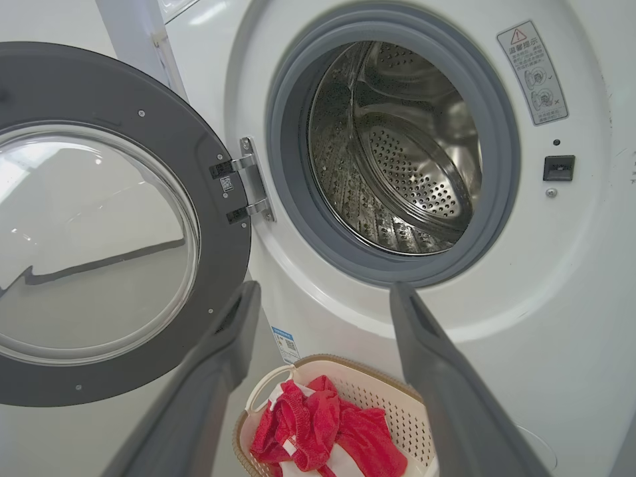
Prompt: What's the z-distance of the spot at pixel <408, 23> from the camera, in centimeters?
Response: 28.4 cm.

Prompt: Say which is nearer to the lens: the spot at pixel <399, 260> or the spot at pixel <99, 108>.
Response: The spot at pixel <99, 108>.

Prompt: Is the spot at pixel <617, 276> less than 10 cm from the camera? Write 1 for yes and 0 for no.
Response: 0

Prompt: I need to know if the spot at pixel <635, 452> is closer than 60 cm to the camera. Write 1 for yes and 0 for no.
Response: 1

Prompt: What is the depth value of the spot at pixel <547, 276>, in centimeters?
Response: 30.8 cm.

